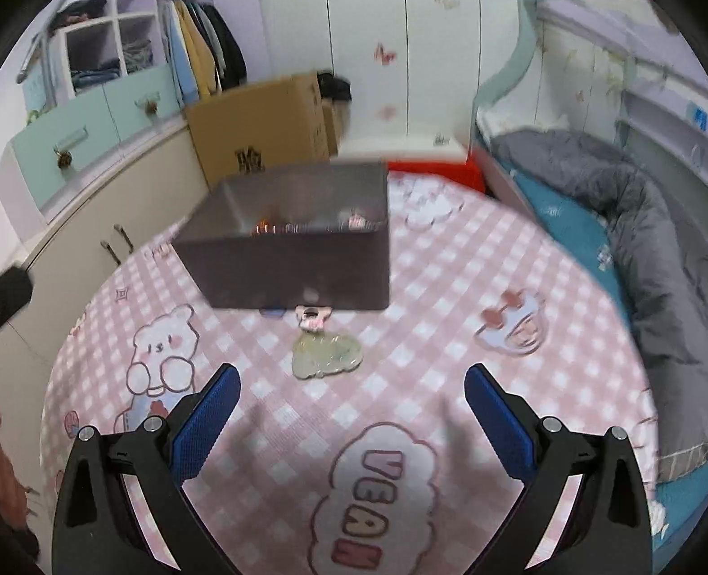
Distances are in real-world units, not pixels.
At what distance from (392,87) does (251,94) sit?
2.838 feet

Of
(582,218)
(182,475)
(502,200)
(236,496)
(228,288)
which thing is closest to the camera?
(182,475)

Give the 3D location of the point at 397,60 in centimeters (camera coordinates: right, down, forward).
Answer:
(22.6, -117.3, 106.9)

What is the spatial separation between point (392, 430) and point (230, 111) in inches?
38.70

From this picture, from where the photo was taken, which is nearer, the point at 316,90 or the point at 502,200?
the point at 316,90

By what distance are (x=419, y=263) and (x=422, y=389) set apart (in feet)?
0.34

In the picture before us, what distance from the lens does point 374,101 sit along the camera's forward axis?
126.2 centimetres

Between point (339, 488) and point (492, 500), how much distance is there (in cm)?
7.9

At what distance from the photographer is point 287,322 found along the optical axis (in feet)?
0.61

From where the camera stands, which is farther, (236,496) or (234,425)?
(234,425)

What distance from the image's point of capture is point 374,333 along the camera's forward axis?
17.5cm

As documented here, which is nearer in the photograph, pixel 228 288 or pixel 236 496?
pixel 236 496

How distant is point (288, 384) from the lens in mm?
155

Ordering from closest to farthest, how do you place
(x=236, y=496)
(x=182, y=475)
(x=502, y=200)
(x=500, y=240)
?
(x=182, y=475) → (x=236, y=496) → (x=500, y=240) → (x=502, y=200)

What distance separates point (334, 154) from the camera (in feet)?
4.02

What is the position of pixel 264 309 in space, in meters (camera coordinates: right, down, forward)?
(-0.066, 0.016, 0.196)

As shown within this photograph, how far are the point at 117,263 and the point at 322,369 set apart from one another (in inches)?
29.80

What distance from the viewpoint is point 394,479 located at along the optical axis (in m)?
0.11

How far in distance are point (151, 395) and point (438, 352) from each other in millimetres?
201

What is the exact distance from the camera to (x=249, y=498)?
4.23 inches

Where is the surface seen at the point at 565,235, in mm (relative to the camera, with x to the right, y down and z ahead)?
(647, -159, 659)

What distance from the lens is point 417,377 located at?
15.1 cm

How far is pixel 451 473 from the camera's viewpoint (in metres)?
0.11
